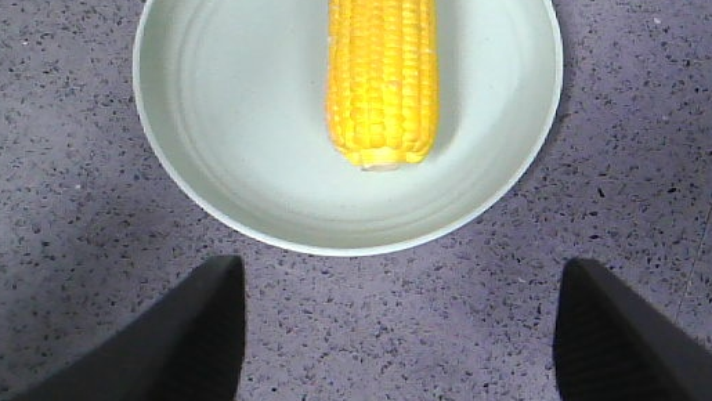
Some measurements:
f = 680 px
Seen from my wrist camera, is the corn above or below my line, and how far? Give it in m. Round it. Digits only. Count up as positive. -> +0.01
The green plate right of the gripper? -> no
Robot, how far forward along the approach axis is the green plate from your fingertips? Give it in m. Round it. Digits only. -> 0.22
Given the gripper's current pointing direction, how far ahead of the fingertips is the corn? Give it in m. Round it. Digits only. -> 0.17
